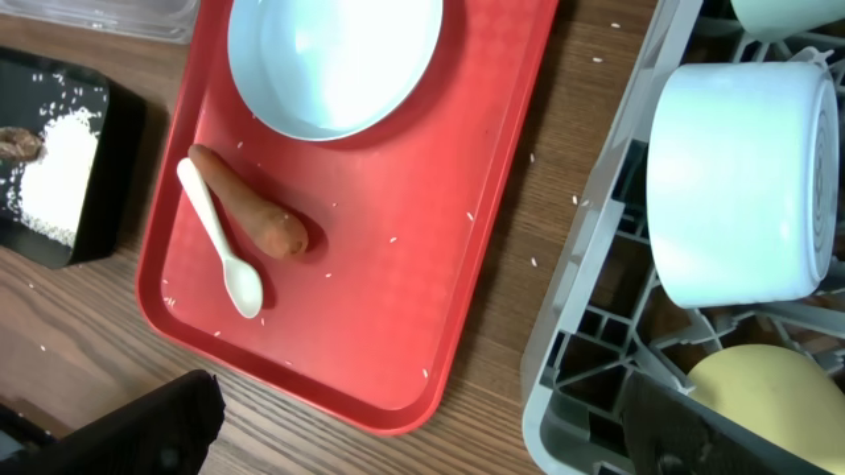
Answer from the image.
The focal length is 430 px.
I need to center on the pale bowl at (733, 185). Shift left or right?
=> Right
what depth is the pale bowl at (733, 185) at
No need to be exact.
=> 6 inches
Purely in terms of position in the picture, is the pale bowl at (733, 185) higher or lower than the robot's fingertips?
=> Higher
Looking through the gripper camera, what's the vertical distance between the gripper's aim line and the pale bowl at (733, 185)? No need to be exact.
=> Up: 1 inch
